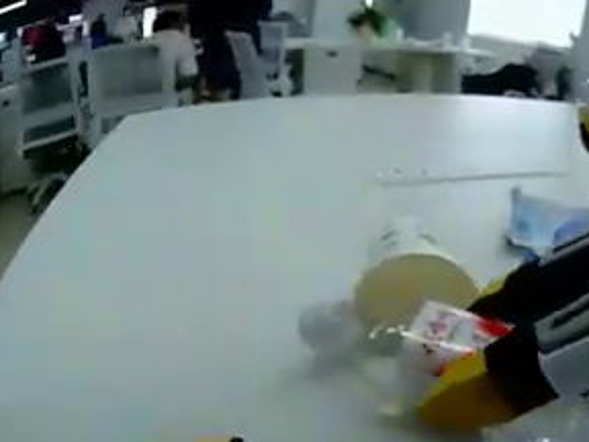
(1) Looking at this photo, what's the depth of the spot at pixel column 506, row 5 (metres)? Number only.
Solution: 3.421
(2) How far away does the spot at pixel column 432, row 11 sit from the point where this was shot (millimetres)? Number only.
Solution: 4716
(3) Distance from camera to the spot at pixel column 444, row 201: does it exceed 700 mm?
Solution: no
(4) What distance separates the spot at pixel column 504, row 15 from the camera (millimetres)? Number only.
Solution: 3478
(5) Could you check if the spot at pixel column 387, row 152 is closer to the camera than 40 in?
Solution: yes
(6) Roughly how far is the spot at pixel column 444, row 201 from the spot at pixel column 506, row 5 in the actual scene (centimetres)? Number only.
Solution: 398.4
